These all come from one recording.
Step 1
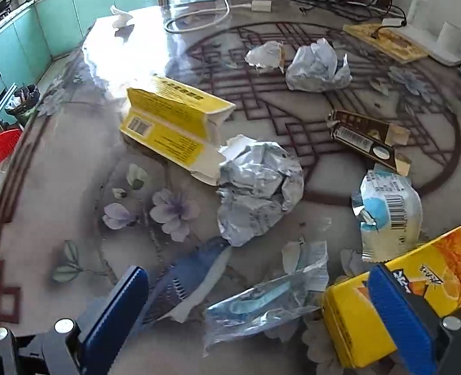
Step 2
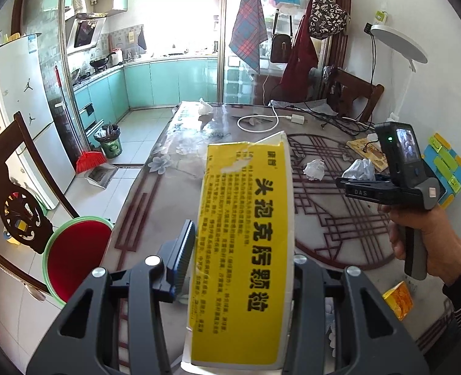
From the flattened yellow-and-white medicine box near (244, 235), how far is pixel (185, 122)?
~21.2 in
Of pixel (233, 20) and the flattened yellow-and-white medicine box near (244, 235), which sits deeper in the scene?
pixel (233, 20)
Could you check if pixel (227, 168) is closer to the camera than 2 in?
no
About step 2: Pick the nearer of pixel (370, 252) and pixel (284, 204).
pixel (284, 204)
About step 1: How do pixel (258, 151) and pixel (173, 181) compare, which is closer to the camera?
pixel (258, 151)
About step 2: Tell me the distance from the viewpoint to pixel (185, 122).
~21.4 in
